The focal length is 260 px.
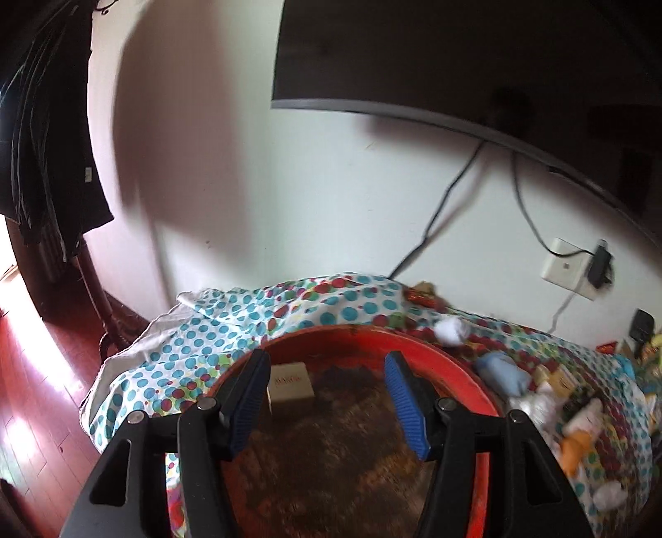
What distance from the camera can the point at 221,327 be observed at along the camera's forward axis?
0.549 m

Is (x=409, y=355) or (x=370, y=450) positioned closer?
(x=370, y=450)

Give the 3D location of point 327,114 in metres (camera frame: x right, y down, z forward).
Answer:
(0.001, -0.292, 0.363)

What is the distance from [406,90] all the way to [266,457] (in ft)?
1.427

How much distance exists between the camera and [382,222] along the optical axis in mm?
431

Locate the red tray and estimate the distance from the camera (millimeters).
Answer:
(468, 373), 269 millimeters

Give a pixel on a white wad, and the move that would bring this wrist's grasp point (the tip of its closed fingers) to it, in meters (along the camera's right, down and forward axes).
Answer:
[451,331], offset (0.187, 0.034, 0.213)

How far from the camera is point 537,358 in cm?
33.9

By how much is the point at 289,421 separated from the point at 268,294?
336 millimetres

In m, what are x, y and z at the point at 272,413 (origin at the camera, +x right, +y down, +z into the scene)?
(-0.056, 0.131, 0.234)

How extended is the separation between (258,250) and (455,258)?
1.345 ft

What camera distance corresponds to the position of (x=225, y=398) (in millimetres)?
79

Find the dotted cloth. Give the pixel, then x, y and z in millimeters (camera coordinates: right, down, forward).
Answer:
[207,331], at (-276, 106, 537)

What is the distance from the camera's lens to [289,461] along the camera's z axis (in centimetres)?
20.6

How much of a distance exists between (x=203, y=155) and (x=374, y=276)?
0.463m

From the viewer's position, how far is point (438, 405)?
0.072m

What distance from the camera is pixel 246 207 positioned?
50.8 cm

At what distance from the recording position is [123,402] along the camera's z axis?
0.307 m

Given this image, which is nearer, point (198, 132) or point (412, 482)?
point (412, 482)

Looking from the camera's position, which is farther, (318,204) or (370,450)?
(318,204)
